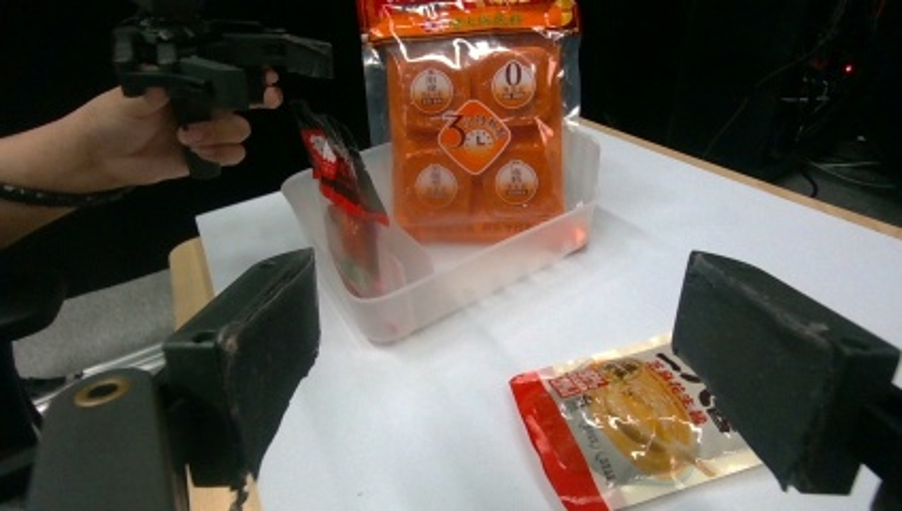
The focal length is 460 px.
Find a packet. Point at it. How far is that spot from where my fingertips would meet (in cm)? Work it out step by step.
Where the fingertips would meet: pixel (486, 282), depth ~ 11.2 cm
Packet: pixel (471, 62), depth ~ 37.9 cm
Ahead = object depth - fingertip depth = 37.9 - 11.2 = 26.7 cm
Right of the fingertips ~ 0.9 cm
Down from the fingertips ~ -16.4 cm
Straight-line distance = sqrt(ahead**2 + right**2 + down**2) = sqrt(26.7**2 + 0.9**2 + (-16.4)**2) = 31.3 cm
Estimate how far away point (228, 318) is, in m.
0.066
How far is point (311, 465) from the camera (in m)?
0.267
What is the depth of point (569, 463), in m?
0.236
